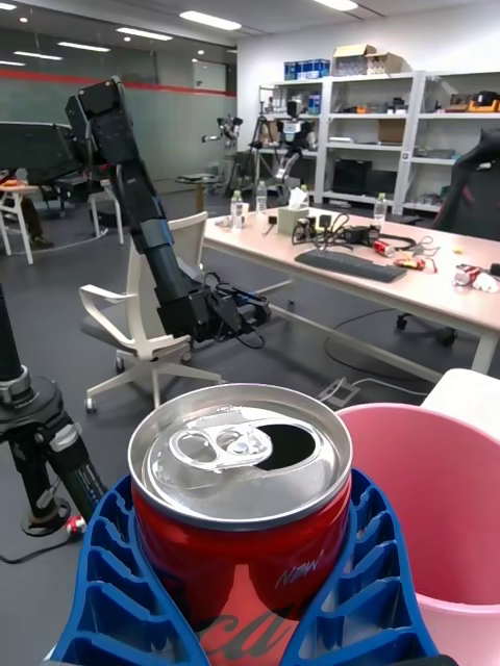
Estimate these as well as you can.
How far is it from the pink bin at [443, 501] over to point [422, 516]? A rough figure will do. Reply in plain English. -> The estimated distance from point [422, 516] to the pink bin at [443, 501] is 1 inch.
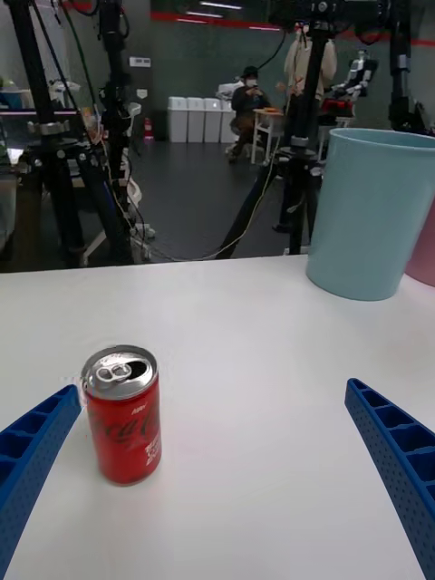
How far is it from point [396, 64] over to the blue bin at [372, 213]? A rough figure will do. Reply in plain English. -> The estimated distance from the blue bin at [372, 213] to point [396, 64] is 19 inches.
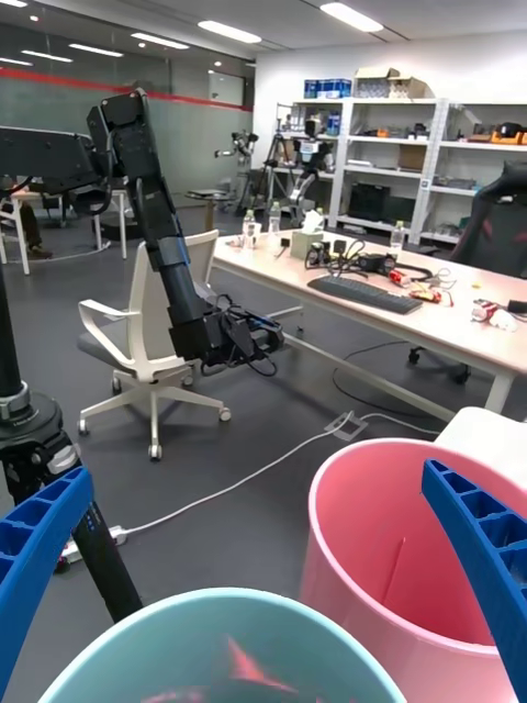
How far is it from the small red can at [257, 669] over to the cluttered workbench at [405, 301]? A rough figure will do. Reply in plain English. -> The estimated distance from the cluttered workbench at [405, 301] to the small red can at [257, 669] is 60 inches.
